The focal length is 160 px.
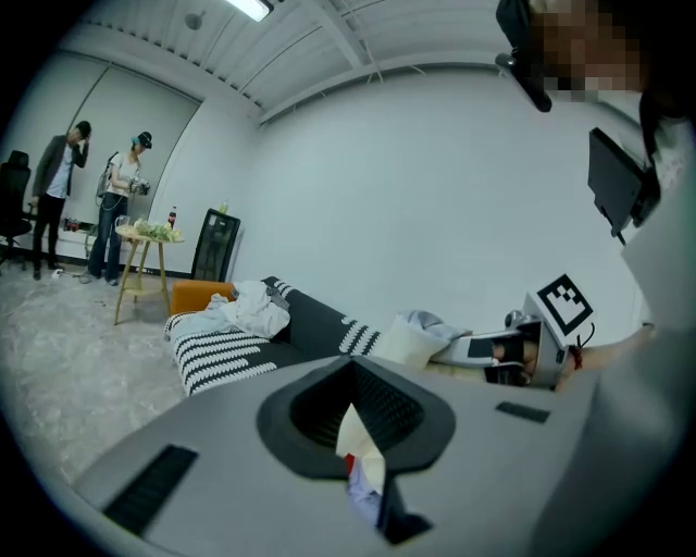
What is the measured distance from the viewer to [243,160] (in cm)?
147.8

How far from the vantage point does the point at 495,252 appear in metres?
0.532

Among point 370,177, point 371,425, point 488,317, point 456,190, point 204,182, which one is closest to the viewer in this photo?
point 371,425

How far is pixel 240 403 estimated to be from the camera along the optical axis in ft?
0.163

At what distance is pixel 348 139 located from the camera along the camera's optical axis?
0.928 m

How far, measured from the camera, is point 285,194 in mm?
1136

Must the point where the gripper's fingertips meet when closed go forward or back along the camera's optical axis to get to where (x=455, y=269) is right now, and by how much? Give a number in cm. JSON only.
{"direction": "forward", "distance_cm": 49.7}

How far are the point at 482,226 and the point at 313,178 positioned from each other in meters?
1.027

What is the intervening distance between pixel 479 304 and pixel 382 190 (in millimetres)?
699

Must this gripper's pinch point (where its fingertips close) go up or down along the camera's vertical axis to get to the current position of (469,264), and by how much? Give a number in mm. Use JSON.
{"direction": "up", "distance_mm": 98}

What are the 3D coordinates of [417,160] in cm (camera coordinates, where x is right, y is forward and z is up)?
(37.2, 71.2, 60.3)

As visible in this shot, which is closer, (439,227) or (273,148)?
(439,227)

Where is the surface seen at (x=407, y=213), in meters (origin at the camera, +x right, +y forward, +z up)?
(0.291, 0.720, 0.294)

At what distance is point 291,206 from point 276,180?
0.405m

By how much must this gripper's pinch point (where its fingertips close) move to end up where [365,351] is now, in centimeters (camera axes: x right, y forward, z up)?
(7.8, 54.5, -27.1)

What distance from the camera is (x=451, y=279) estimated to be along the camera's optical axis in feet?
1.999

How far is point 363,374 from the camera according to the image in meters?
0.091

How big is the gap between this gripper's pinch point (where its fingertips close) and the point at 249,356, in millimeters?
666

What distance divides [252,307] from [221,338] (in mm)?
232

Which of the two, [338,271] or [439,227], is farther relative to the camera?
[338,271]

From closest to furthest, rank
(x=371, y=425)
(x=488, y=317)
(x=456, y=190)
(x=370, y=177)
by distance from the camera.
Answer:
(x=371, y=425) → (x=488, y=317) → (x=456, y=190) → (x=370, y=177)

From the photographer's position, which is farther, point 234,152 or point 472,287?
point 234,152

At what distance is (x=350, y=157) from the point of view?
35.48 inches

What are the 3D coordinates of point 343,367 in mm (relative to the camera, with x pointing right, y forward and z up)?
(-2, 94, -57)

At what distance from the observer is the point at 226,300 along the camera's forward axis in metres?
0.793

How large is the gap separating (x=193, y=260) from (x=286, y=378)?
176.3cm

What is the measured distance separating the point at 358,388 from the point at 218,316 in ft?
2.848
